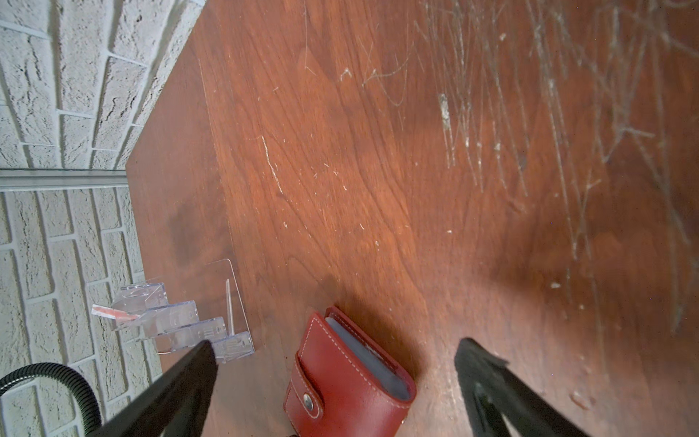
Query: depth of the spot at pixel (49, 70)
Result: 12.5 in
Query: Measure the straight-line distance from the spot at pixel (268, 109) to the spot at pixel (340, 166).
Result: 3.6 in
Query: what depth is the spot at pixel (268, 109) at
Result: 8.2 in
